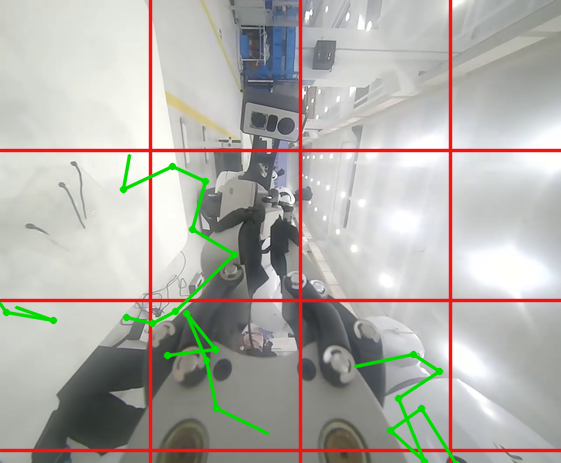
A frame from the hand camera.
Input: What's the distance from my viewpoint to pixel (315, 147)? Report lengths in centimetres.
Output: 694 cm
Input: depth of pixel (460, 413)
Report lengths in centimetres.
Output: 25 cm
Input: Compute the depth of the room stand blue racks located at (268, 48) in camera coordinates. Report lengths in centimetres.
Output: 509 cm
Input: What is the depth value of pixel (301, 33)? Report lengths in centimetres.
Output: 498 cm
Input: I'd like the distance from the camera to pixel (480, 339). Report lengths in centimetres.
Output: 321 cm
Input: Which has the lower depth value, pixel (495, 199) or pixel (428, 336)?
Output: pixel (495, 199)
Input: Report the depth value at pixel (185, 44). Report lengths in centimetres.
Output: 216 cm
